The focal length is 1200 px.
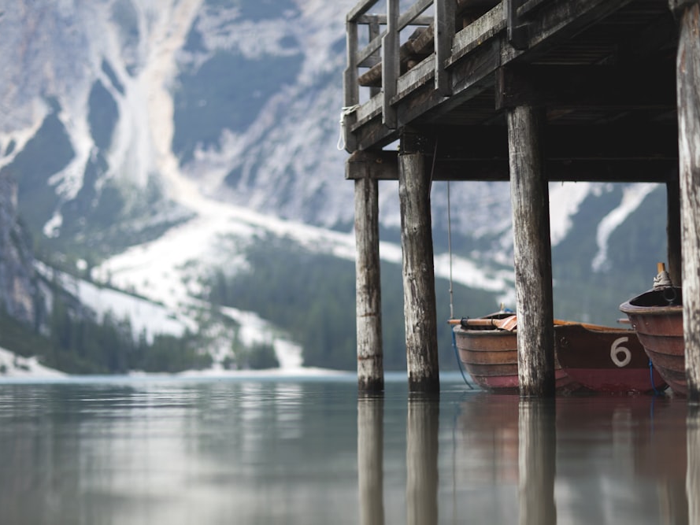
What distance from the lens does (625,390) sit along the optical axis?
18300mm

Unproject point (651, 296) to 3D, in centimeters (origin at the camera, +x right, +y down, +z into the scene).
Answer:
(397, 45, 1588)

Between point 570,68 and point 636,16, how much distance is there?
5.52 ft

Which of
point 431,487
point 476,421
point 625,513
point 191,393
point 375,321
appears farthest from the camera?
point 191,393

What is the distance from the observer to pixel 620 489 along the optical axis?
477 centimetres

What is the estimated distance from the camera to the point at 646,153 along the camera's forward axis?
1808 cm

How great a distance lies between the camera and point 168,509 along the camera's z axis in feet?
14.6

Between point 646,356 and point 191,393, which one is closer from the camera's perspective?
point 646,356

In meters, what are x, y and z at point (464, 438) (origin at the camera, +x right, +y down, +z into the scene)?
(0.73, 1.12, 7.70)

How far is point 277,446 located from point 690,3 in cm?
508

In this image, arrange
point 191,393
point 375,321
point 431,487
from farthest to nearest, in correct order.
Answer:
point 191,393 > point 375,321 > point 431,487

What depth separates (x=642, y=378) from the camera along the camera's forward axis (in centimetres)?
1816

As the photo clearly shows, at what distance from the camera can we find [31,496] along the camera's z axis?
4.88 meters

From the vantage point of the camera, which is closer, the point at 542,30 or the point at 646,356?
the point at 542,30

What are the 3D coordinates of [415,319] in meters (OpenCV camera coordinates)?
(0.94, 0.82, 17.34)

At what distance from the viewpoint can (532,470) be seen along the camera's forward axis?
5.57 metres

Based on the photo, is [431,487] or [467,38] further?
[467,38]

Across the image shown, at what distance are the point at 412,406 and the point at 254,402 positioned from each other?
400 cm

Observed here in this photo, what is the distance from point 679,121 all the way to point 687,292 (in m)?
1.40

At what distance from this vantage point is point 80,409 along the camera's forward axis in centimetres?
1441

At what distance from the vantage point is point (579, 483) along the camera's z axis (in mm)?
4992

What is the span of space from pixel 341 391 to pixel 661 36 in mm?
13141

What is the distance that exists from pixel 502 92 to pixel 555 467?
827cm
